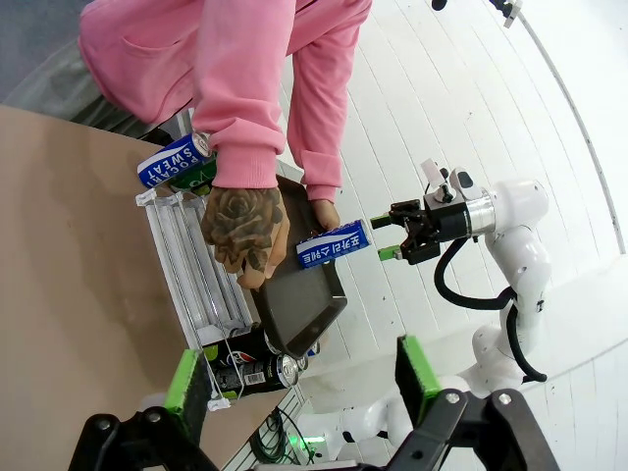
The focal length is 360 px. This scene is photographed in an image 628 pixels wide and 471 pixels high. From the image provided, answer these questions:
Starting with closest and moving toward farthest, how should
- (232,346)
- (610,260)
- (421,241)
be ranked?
(232,346) → (421,241) → (610,260)

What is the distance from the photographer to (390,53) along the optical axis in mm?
1988

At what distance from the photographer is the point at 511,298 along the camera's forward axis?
58.2 centimetres

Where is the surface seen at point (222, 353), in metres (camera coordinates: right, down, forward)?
(-0.147, 0.183, 0.543)

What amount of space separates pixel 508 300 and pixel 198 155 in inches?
23.47

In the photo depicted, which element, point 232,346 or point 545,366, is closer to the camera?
point 232,346

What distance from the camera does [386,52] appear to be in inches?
78.47

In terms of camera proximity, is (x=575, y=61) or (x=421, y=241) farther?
(x=575, y=61)

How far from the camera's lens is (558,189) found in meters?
1.76

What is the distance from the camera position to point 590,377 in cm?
164.7

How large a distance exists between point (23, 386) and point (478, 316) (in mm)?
2109

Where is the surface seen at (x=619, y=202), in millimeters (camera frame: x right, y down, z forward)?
(1890, -232, 1602)

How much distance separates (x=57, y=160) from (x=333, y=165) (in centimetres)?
54.8

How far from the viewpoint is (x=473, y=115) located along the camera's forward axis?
1.90 m

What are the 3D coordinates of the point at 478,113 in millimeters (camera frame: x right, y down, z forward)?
(991, -763, 1894)

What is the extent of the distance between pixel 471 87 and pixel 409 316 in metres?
1.45

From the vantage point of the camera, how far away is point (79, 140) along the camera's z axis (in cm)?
44.3

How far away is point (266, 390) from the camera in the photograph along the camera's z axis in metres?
0.53

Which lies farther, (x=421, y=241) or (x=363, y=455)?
(x=363, y=455)

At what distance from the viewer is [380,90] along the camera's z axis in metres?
2.03

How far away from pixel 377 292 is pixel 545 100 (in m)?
1.62

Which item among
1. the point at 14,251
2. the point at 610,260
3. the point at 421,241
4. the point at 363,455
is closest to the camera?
the point at 14,251

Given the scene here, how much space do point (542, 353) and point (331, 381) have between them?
1.37 metres
